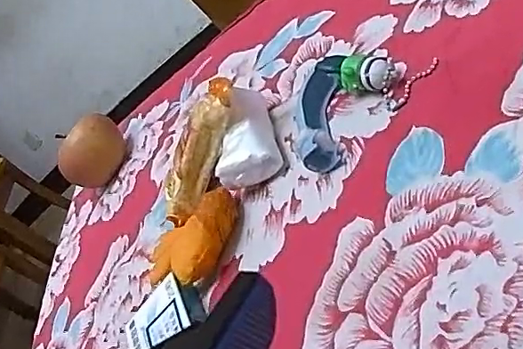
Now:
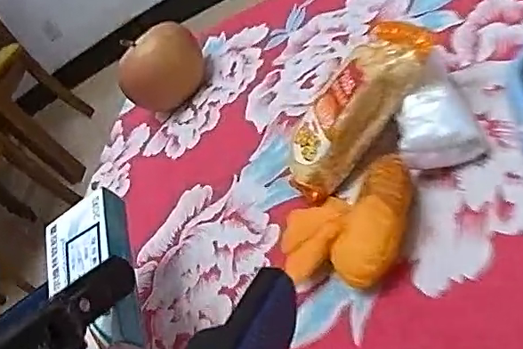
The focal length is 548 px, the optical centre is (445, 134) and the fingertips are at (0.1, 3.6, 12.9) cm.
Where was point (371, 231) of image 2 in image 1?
[190, 242]
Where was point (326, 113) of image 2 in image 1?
[177, 159]
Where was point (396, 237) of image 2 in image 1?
[210, 243]
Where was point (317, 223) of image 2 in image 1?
[175, 241]
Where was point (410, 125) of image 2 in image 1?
[223, 156]
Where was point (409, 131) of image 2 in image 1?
[221, 161]
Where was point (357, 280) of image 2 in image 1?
[184, 279]
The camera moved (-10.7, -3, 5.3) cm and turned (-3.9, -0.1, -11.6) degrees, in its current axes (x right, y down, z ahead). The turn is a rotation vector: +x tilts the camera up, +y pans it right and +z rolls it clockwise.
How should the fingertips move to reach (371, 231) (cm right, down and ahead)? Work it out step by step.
Match in image 1: (190, 242)
Lens distortion: too large to triangulate
Depth ≈ 21.5 cm
Right of the camera = (x − centre x) × depth / focal length = (371 − 445) × 21.5 / 548 = -2.9 cm
Down from the camera = (y − centre y) × depth / focal length = (231 − 134) × 21.5 / 548 = 3.8 cm
Offset = (right, down, depth) − fingertips = (-2.9, 3.8, 21.5) − (0.1, 3.6, 12.9) = (-3.0, 0.2, 8.6) cm
Would closing now pinch that exact spot? no
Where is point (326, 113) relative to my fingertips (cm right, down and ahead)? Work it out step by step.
Match in image 1: (177, 159)
Lens distortion: too large to triangulate
Depth ≈ 25.8 cm
Right of the camera = (x − centre x) × depth / focal length = (326 − 445) × 25.8 / 548 = -5.6 cm
Down from the camera = (y − centre y) × depth / focal length = (113 − 134) × 25.8 / 548 = -1.0 cm
Offset = (right, down, depth) − fingertips = (-5.6, -1.0, 25.8) − (0.1, 3.6, 12.9) = (-5.7, -4.6, 12.9) cm
Would closing now pinch that exact spot? no
